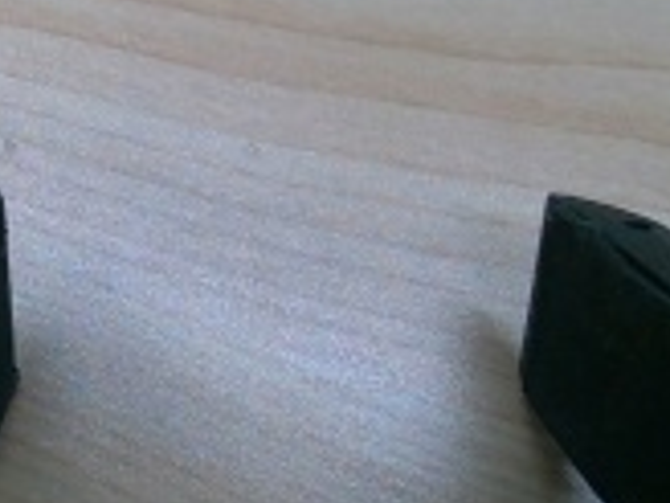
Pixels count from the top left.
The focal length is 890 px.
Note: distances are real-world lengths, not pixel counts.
> How long would a straight line from the spot at [234, 480] to the spot at [140, 468] be? A rough figure will do.
Approx. 1 cm
> Judge whether the spot at [377, 276] lies more than 20 cm away from the camera. True or false?
False
> the spot at [18, 243] further than 20 cm from cam
True or false?
False
